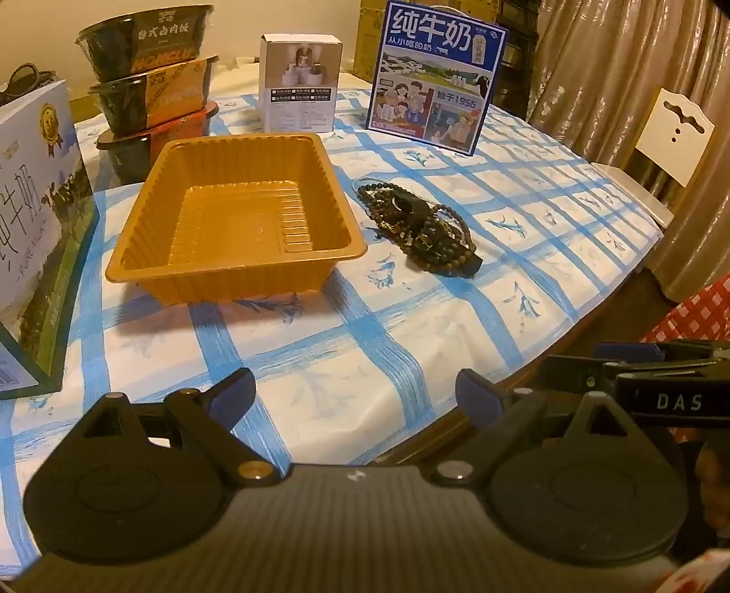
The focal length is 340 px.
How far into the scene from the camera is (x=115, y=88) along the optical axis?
0.969 ft

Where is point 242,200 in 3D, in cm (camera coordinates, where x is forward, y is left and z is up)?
(40.6, 14.4, 11.3)

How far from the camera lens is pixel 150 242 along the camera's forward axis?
28.3 cm

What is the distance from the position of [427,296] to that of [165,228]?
0.284 metres

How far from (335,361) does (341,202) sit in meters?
0.148

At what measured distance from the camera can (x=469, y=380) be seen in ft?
0.417

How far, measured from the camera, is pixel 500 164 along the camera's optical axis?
61.8cm

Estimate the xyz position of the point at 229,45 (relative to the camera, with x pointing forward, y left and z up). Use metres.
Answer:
(0.993, 0.482, 0.939)

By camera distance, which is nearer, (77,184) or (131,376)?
(131,376)

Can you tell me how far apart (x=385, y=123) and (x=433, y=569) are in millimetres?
698

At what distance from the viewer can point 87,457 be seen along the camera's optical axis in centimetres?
4.7

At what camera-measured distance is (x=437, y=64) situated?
0.515 m

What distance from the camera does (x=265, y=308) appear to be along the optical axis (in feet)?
0.959

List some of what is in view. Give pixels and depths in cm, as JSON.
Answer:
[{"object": "empty orange tray", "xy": [237, 214], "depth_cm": 38.4}]

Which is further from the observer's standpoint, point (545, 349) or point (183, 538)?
point (545, 349)

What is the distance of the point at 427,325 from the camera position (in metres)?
0.295

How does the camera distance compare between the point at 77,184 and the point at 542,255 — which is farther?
the point at 542,255

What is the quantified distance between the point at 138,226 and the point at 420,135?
0.549 m
